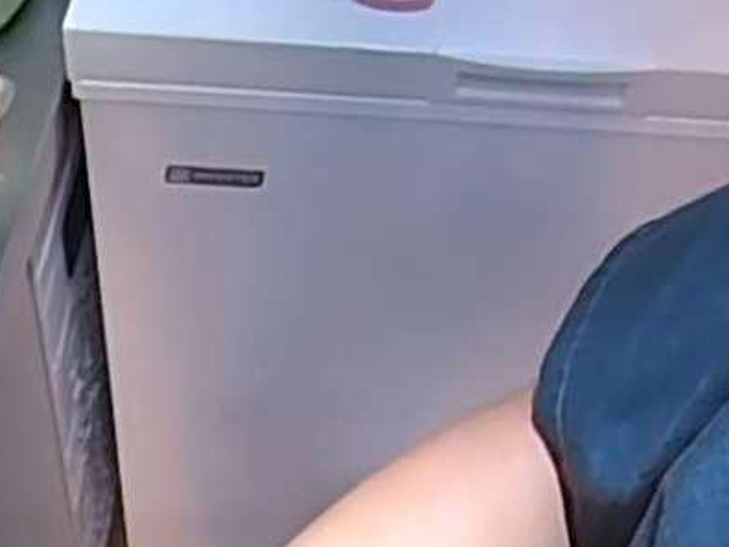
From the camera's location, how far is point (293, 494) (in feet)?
4.302

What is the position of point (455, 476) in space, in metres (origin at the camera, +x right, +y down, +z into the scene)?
(0.029, 0.063, 0.395)

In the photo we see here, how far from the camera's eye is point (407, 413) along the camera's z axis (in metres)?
1.229

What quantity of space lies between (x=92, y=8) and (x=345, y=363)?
43.9cm

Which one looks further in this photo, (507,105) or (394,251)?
(394,251)

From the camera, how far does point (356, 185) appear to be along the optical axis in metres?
0.956

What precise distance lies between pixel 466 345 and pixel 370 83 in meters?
0.346

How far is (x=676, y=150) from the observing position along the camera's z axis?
933 millimetres

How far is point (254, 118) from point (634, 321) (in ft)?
1.867

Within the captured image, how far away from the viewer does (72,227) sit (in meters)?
1.088

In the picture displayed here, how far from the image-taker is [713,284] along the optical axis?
0.353 metres

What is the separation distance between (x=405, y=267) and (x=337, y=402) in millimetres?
217

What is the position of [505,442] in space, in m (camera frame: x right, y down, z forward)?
(0.046, 0.055, 0.406)

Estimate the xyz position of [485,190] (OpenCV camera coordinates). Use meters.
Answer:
(0.094, -0.065, 0.965)

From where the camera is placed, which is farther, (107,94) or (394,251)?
(394,251)

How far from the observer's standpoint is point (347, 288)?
1.072m

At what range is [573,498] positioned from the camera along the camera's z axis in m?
0.384

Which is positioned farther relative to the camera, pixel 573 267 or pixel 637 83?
pixel 573 267

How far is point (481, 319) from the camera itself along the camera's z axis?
1.117 m

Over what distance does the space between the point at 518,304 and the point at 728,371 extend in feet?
2.547

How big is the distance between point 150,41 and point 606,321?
554mm
